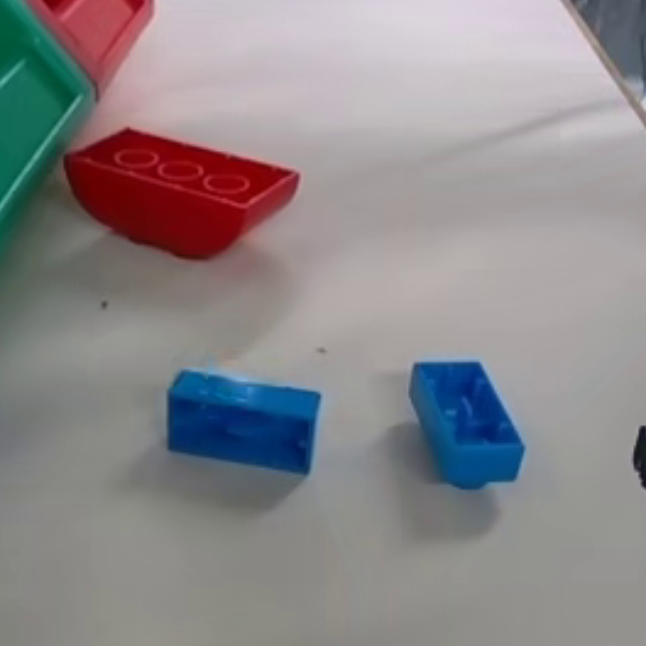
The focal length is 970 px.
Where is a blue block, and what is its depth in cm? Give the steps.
Location: (223, 417)
Edges: (168, 408), (315, 433)
Apparent size = √((315 - 168)² + (433 - 408)²) = 149 px
Physical size ≈ 3.2 cm
Distance = focal length × physical size / apparent size = 970 × 3.2 / 149 = 20.8 cm
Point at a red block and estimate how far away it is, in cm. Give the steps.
Location: (189, 201)
Edges: (67, 170), (264, 219)
Apparent size = √((264 - 67)² + (219 - 170)²) = 203 px
Physical size ≈ 6.1 cm
Distance = focal length × physical size / apparent size = 970 × 6.1 / 203 = 29.1 cm
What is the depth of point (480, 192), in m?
0.324
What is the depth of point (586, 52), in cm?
46.7
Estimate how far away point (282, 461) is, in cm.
20.8
